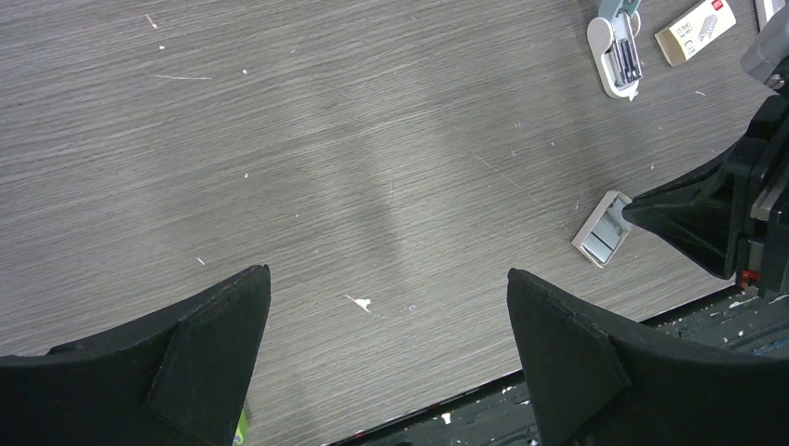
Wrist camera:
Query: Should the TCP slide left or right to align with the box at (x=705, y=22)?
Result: I'd say right.
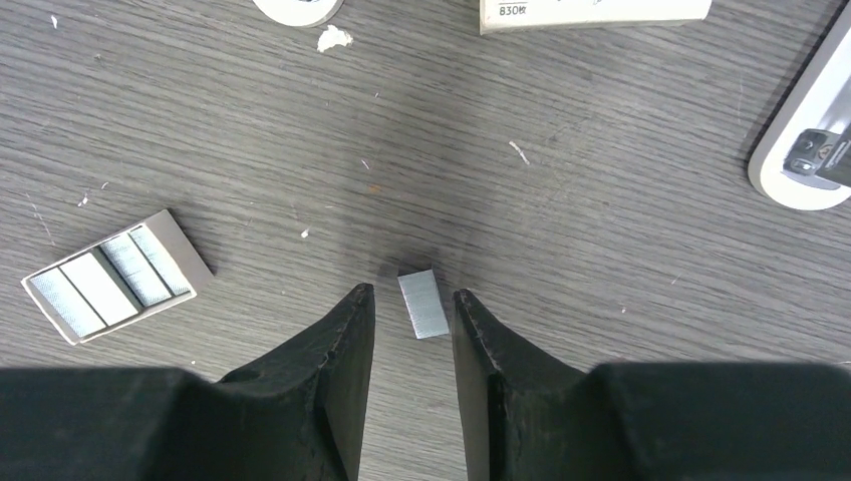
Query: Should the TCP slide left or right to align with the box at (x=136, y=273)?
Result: I'd say left.
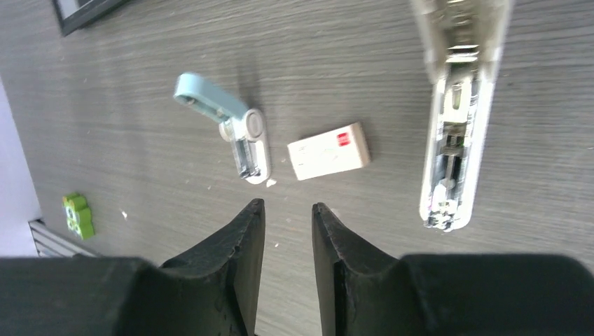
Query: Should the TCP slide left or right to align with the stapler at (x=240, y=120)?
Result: I'd say left.
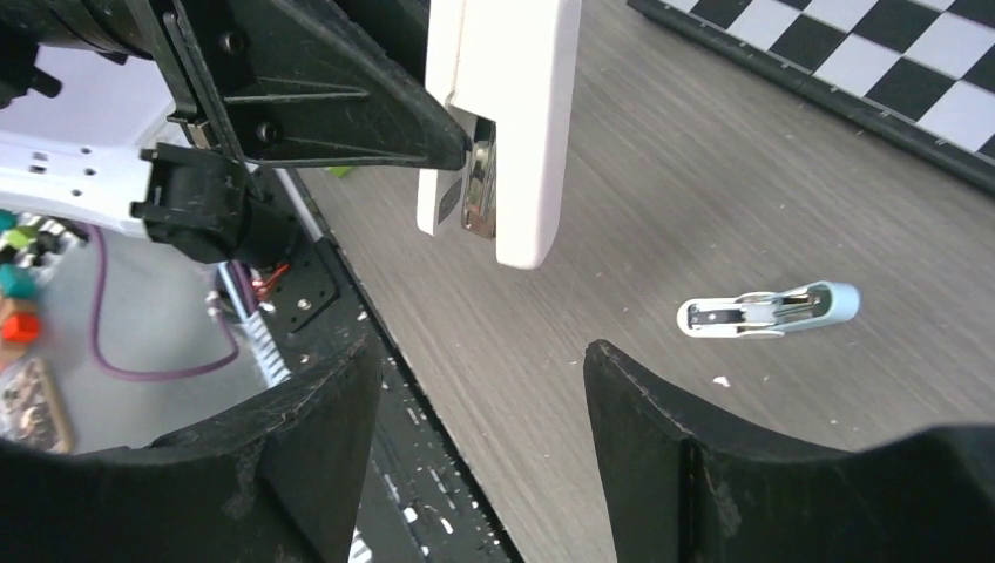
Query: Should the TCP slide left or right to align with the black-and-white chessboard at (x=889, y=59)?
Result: I'd say right.
